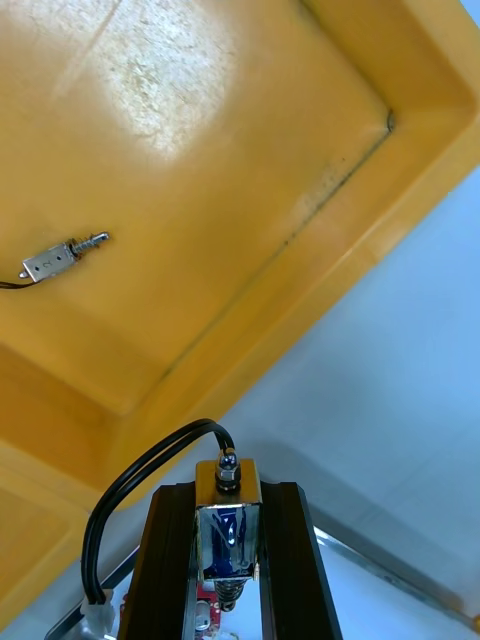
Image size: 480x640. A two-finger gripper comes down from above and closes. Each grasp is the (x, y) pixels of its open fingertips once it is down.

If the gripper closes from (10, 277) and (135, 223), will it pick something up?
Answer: Yes

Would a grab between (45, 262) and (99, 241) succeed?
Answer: No

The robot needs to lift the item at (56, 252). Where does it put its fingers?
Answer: [[56, 224], [87, 278]]

